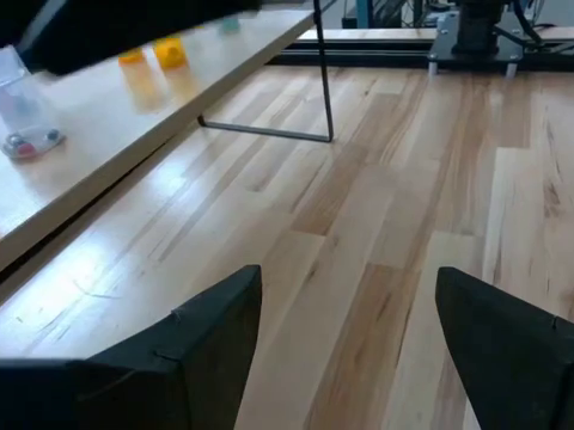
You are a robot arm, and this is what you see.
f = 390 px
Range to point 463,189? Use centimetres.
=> 36.0 cm
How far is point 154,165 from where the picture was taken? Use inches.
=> 19.8 in
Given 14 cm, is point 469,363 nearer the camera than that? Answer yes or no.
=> Yes
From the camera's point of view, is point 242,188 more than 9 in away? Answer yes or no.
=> Yes
